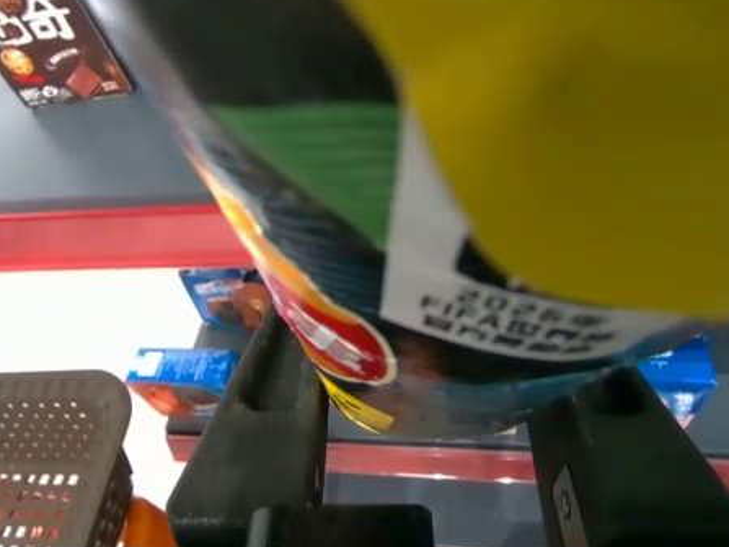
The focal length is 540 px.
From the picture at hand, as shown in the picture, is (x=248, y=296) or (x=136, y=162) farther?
(x=248, y=296)

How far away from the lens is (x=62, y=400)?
31.8 cm

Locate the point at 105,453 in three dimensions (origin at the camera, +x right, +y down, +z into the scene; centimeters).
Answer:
(-14.1, 9.8, 29.6)

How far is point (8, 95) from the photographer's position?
42.3cm

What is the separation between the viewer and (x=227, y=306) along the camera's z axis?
2.232 feet

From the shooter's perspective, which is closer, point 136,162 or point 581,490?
point 581,490

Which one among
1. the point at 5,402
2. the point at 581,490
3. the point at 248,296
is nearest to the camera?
the point at 581,490

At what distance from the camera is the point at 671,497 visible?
0.068 metres

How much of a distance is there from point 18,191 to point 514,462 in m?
0.521

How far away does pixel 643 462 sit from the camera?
2.85 inches

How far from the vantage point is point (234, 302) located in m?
0.673

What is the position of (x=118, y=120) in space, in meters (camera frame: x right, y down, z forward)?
(-0.170, -0.106, 0.377)

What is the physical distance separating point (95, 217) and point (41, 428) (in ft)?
0.441

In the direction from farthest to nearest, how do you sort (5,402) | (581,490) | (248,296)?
(248,296) → (5,402) → (581,490)

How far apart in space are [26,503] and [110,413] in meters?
0.113

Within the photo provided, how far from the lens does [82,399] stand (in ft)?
1.029

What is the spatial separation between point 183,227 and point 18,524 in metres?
0.224

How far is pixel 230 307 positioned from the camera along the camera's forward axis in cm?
68.3

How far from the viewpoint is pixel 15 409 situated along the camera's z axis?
325 millimetres

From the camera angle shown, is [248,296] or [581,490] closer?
[581,490]

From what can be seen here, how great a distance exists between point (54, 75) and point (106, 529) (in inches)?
11.88

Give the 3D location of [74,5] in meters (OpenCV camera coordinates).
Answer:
(-0.182, -0.167, 0.343)

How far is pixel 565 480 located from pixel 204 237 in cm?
27.3
